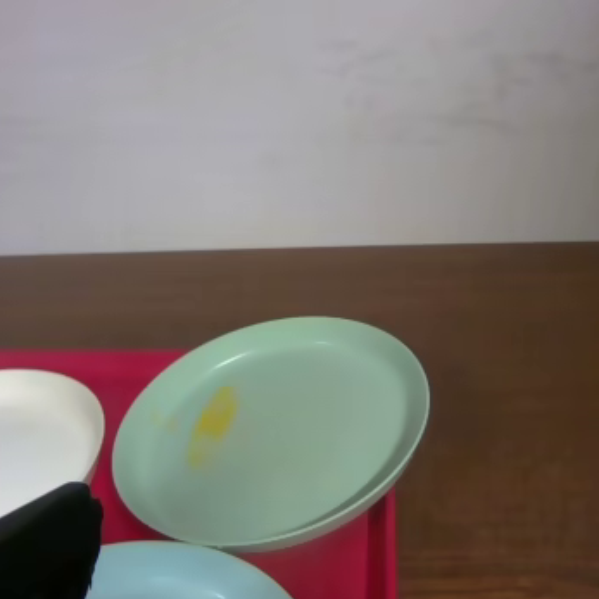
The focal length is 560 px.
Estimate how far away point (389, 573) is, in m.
0.257
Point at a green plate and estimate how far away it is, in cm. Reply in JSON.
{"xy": [270, 432], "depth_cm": 34.8}
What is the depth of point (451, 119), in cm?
57.0
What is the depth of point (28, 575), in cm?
7.6
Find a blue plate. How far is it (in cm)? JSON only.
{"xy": [163, 580], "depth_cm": 25.8}
